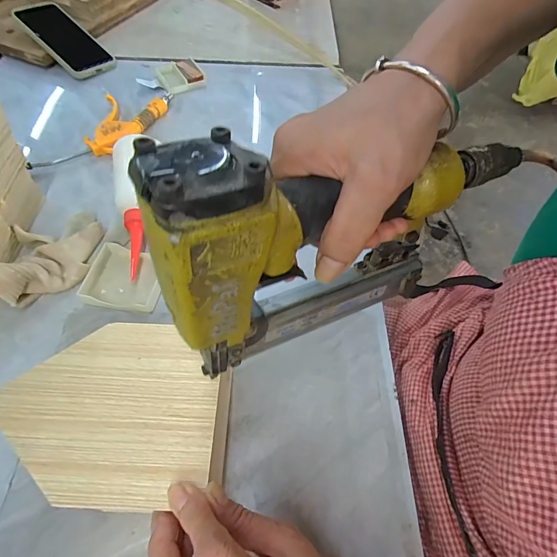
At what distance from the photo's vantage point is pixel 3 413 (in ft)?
0.796

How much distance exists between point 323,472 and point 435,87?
0.281 metres

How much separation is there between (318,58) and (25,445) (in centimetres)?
68.6

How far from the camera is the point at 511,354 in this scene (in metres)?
0.220

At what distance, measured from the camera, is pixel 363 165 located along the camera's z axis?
16.6 cm

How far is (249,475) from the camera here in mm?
300

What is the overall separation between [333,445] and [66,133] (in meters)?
0.557

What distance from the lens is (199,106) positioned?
593 mm

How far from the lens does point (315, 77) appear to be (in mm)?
647

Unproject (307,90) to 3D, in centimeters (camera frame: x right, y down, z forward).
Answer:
(4.8, -31.4, 62.8)

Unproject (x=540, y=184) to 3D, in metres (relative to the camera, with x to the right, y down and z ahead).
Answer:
(1.035, -0.373, 1.488)

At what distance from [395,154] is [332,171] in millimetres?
29

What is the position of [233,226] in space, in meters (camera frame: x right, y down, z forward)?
(-0.017, -0.020, 0.142)

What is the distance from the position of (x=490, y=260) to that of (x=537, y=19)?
1.228 metres

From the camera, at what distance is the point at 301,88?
630 mm

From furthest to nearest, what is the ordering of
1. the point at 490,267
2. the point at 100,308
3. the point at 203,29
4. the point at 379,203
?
the point at 490,267, the point at 203,29, the point at 100,308, the point at 379,203

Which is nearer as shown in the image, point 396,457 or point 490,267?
point 396,457

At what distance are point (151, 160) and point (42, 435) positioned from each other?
202 mm

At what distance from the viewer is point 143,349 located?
0.889ft

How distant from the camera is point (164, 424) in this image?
24.4cm

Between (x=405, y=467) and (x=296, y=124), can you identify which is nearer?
(x=296, y=124)

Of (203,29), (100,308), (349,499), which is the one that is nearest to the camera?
(349,499)

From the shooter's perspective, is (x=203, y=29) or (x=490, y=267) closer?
(x=203, y=29)
